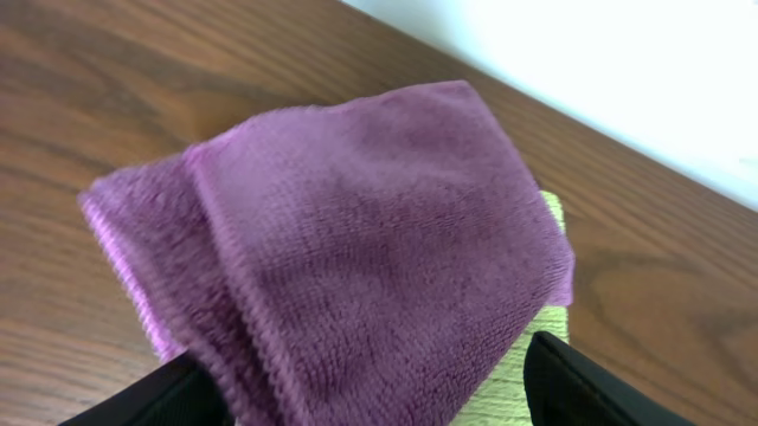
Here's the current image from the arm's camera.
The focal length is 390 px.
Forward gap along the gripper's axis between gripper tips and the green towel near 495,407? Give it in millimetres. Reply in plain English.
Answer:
Projected onto the approach axis, the distance from the fingertips to the green towel near 495,407 comes to 51 mm.
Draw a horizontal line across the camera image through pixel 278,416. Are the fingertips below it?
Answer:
No.
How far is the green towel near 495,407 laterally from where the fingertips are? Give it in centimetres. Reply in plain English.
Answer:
Compared with the fingertips, the green towel near 495,407 sits off to the side by 5.4 cm right.
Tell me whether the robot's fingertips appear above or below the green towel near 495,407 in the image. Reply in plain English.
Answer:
In the image, the robot's fingertips are above the green towel near 495,407.
